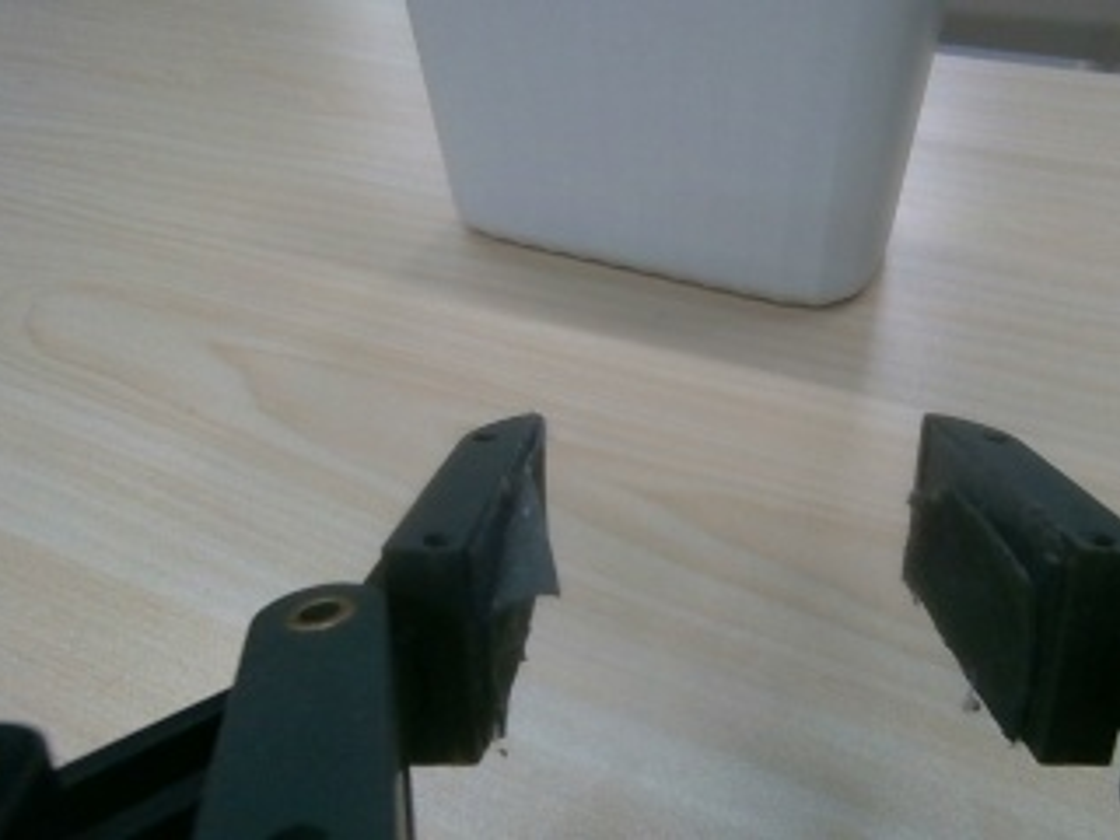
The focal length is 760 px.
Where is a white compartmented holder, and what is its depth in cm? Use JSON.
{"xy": [680, 131], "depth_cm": 20.1}
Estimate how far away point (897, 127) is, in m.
0.190
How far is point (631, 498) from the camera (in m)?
0.173
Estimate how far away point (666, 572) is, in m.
0.158
